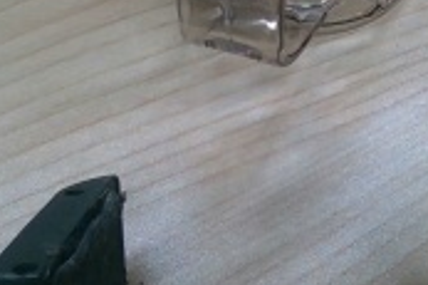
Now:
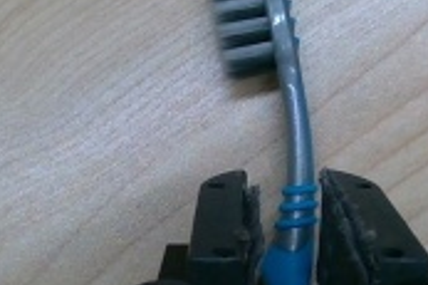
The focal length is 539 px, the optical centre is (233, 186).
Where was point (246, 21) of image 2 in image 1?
out of view
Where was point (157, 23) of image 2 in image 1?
out of view
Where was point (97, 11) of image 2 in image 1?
out of view
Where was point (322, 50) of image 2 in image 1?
out of view
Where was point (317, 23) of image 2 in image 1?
out of view
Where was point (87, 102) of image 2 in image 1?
out of view
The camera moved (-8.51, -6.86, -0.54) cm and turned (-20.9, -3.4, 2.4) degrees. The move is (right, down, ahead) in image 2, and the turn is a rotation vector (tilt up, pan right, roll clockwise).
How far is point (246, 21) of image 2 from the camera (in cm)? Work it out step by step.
Same point in image 1: out of view, so can't triangulate
Estimated depth ≈ 10.1 cm
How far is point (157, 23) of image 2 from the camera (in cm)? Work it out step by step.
Same point in image 1: out of view, so can't triangulate
Estimated depth ≈ 13.0 cm
